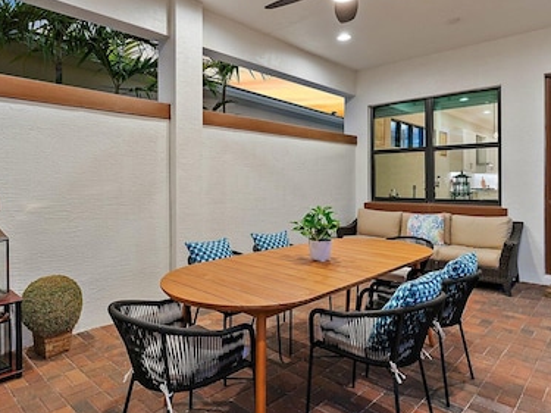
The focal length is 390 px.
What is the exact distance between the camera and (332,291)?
2.05 meters

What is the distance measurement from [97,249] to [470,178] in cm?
487

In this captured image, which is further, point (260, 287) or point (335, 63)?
point (335, 63)

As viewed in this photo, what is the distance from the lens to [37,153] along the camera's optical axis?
295 cm

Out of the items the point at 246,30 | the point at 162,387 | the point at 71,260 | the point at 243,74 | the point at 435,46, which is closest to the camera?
the point at 162,387

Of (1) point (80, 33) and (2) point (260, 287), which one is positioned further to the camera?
(1) point (80, 33)

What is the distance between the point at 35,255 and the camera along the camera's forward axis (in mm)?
2996

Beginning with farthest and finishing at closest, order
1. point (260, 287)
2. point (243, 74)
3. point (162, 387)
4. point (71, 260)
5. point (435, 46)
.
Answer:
point (243, 74)
point (435, 46)
point (71, 260)
point (260, 287)
point (162, 387)

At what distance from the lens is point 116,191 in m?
3.45

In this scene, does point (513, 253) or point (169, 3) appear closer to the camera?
point (169, 3)

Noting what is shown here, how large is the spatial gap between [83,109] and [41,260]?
4.23 feet

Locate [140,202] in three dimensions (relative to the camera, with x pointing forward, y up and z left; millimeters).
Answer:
(3633, 51, 1292)

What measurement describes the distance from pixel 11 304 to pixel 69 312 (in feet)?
1.40

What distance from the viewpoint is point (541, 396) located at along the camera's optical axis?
255 cm

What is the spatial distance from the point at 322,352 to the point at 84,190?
7.68ft

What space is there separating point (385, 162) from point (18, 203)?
5156 mm

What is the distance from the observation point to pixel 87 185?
10.7 feet

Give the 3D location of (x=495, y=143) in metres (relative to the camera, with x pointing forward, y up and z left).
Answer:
(5.32, 0.86, -2.88)

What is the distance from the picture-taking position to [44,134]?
2.98 m

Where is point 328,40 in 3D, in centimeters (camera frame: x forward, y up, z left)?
(496, 215, -67)

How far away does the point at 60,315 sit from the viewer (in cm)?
280

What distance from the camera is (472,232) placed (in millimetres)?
5111

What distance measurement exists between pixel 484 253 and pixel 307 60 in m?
3.31
